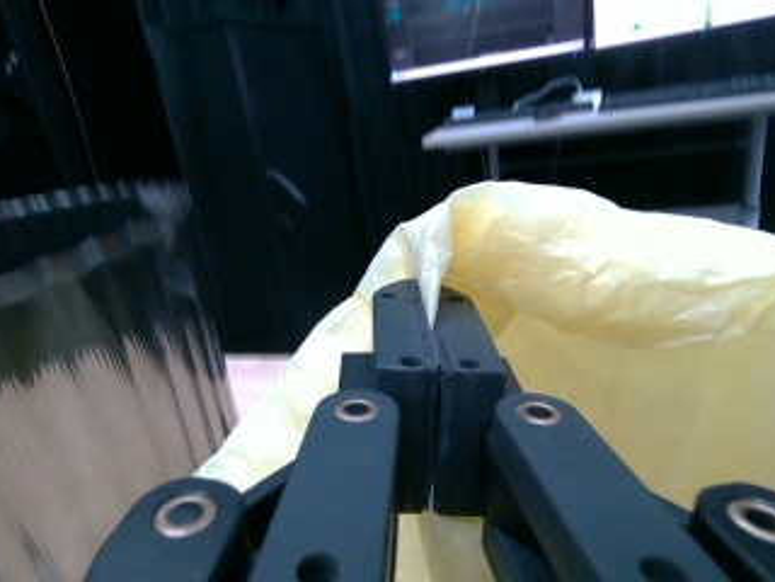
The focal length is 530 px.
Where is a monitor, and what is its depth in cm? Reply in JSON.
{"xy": [449, 35], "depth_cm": 162.3}
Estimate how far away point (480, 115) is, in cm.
161.7
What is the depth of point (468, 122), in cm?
156.8
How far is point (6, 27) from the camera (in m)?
1.25
